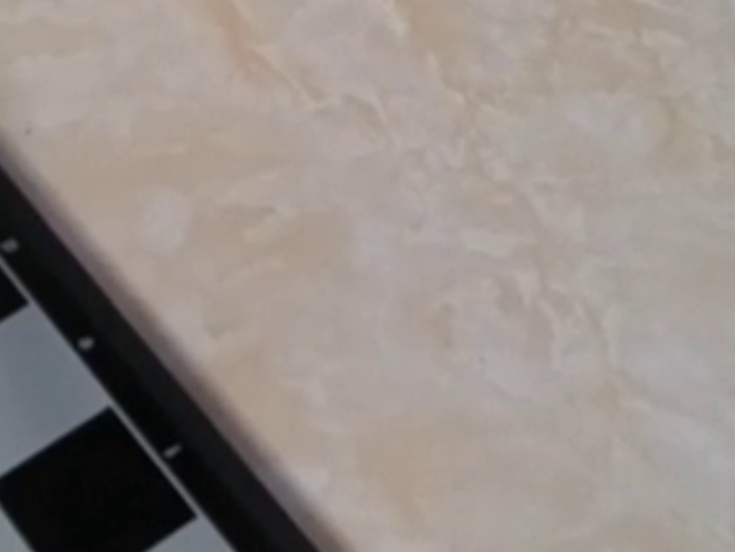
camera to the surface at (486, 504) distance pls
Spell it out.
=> twenty-nine centimetres
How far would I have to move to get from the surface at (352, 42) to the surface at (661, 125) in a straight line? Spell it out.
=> nine centimetres
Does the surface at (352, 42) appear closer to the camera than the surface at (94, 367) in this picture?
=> no
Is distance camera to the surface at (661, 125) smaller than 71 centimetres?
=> yes
